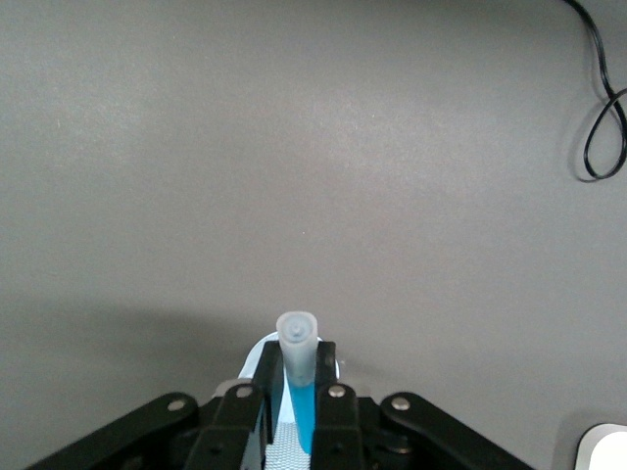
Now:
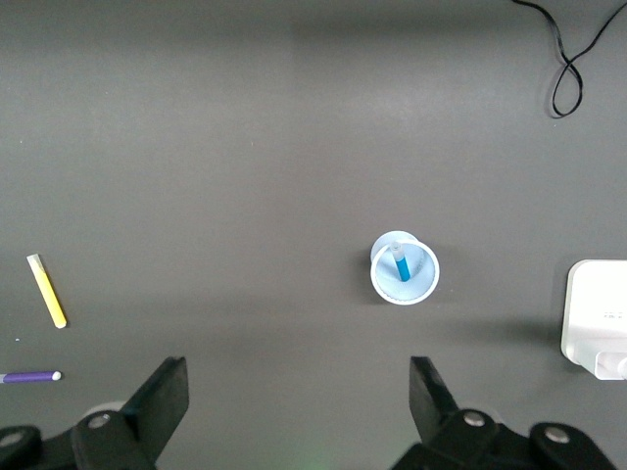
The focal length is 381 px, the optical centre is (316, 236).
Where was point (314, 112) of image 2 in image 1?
[189, 93]
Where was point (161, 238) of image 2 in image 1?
out of view
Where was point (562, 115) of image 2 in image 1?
[597, 177]
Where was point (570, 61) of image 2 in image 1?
[616, 96]
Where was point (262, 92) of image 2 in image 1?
[98, 40]
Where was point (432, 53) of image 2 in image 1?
[404, 37]
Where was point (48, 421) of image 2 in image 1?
out of view
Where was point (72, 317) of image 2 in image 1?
out of view
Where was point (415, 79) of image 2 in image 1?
[371, 74]
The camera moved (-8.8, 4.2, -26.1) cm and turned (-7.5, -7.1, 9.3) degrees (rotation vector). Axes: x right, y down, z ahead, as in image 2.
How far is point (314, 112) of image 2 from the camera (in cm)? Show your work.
Same point in image 1: (189, 93)
Lens distortion: small
Corrected for the turn = (189, 93) rotated by (7.5, 7.1, -9.3) degrees = (208, 59)
Parallax in x = 208 - 314 = -106 px
Pixels from centre = 208 - 316 = -108 px
Depth = (focal length · move right - pixels from centre · move ahead) / parallax = (381 · (-8.8) - (-108) · (-26.1)) / (-106) = (-3352.8 - 2818.8) / (-106) = -6171.6 / (-106) = 58.2 cm
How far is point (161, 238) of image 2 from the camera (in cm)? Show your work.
Same point in image 1: out of view, so can't triangulate
Depth ≈ 61.8 cm
